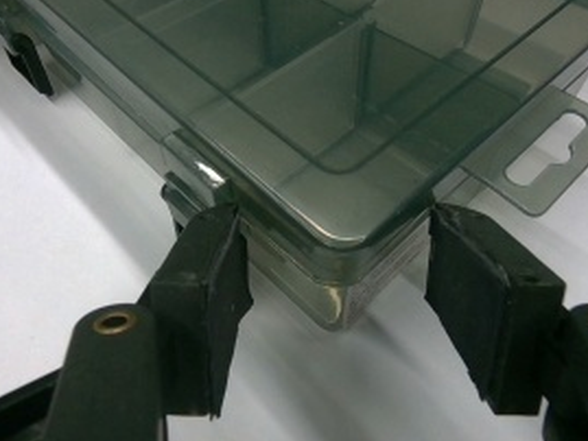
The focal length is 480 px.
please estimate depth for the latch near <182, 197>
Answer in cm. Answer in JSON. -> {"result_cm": 9.9}
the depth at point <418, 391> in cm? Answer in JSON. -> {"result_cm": 11.6}
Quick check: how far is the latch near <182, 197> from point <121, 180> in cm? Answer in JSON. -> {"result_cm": 6.9}
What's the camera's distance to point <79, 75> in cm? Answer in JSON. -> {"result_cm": 14.6}
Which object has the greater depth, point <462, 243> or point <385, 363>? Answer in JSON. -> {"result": "point <385, 363>"}
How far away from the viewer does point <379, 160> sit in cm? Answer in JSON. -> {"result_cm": 8.6}
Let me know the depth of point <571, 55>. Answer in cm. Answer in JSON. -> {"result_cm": 12.2}
